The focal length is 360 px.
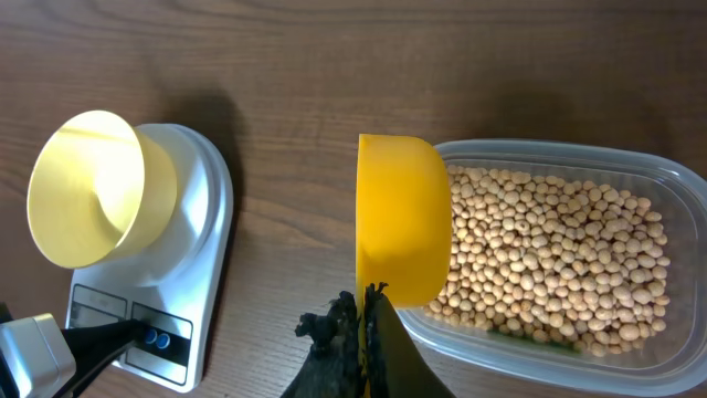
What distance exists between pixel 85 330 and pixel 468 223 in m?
0.29

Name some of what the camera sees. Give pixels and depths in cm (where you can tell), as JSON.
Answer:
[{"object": "brown wooden table", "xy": [330, 55], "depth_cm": 31.6}, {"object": "small round pale yellow bowl", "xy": [94, 189], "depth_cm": 31.6}, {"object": "yellow plastic scoop", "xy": [403, 216]}, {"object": "small round tan beans", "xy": [563, 254], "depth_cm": 19.3}, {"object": "white rectangular digital scale", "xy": [198, 260], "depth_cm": 29.7}, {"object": "clear rectangular plastic container", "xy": [554, 146]}]

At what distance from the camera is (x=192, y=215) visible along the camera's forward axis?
0.29 meters

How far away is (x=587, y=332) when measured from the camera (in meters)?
0.19

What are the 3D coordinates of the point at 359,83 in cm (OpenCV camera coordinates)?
(0.8, -9.6, 30.4)

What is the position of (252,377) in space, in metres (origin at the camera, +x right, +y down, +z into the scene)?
(-0.080, 0.148, 0.293)

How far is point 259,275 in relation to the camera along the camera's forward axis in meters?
0.30

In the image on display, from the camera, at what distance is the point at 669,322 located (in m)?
0.18

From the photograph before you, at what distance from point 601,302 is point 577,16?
0.673 feet

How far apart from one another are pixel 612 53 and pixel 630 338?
0.626 ft

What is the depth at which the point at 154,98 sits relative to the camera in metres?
0.37

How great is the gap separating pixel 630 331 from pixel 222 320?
11.25 inches

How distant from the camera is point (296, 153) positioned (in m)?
0.31

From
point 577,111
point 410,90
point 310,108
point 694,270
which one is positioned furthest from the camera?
point 310,108

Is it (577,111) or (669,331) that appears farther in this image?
(577,111)

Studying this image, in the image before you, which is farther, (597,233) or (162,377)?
(162,377)

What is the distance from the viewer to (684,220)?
0.18 meters

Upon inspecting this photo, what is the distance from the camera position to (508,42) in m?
0.27
